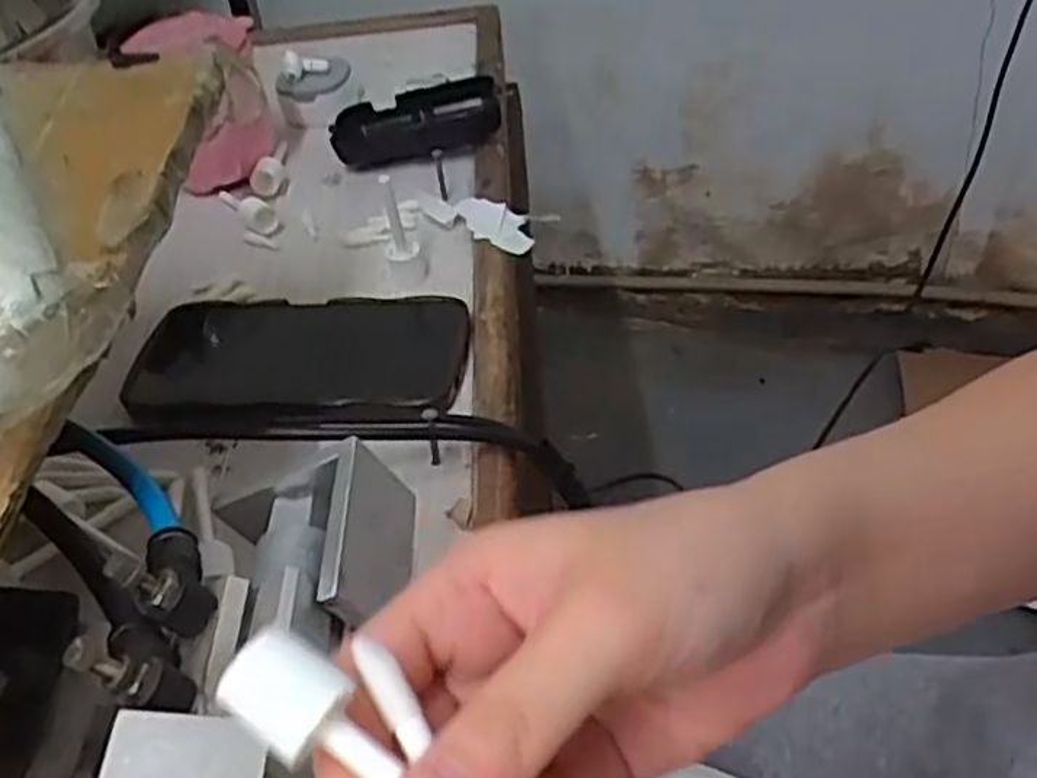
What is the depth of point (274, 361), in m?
0.47
